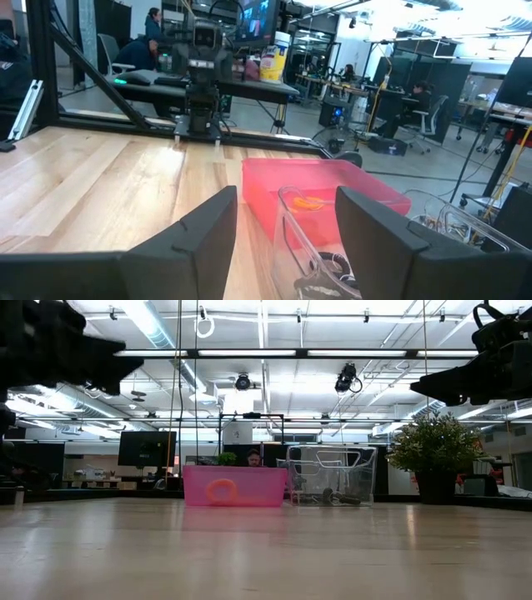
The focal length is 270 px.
Q1. The spot at (257, 160) to the table at (125, 177), how far?
1) 0.248 metres 2) 1.136 metres 3) 0.116 metres 4) 0.531 metres
A1. 1

Q2. How far does the camera sit from the table at (125, 177)?
1) 0.942 metres 2) 1.803 metres 3) 0.492 metres 4) 0.257 metres
A2. 3

Q3. So how far away from us is the spot at (319, 18) in this picture?
1) 10.399 metres 2) 20.891 metres 3) 41.969 metres 4) 5.176 metres
A3. 4

Q4. Which is the more distant of the spot at (215, 217) and the spot at (431, 96)?
1) the spot at (215, 217) 2) the spot at (431, 96)
A4. 2

Q5. Work out whether the spot at (197, 57) or the spot at (278, 83) is the more distant one.
1) the spot at (197, 57) 2) the spot at (278, 83)
A5. 2

Q6. Say which is more distant from the camera: the spot at (138, 120) or the spot at (257, 160).
1) the spot at (138, 120) 2) the spot at (257, 160)
A6. 1

